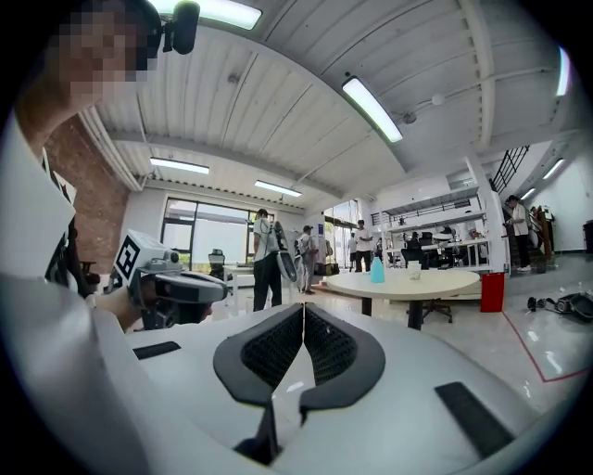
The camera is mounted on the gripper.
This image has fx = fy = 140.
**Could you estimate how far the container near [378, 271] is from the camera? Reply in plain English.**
Depth: 2.4 feet.

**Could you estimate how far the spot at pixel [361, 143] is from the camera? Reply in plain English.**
Depth: 7.1 feet.

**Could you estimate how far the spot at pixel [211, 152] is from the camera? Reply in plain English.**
Depth: 6.9 feet.

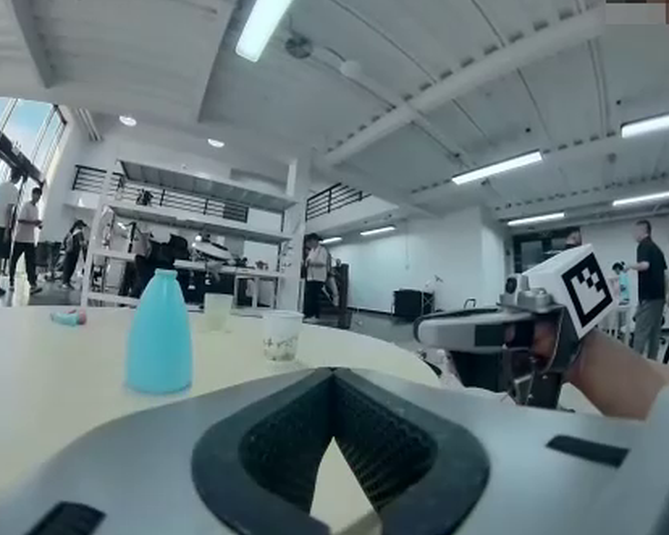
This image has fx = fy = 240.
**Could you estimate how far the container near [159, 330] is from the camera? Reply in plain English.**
Depth: 0.8 feet.

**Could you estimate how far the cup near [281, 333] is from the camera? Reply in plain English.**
Depth: 1.3 feet.

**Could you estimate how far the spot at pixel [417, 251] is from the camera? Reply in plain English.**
Depth: 18.0 feet.

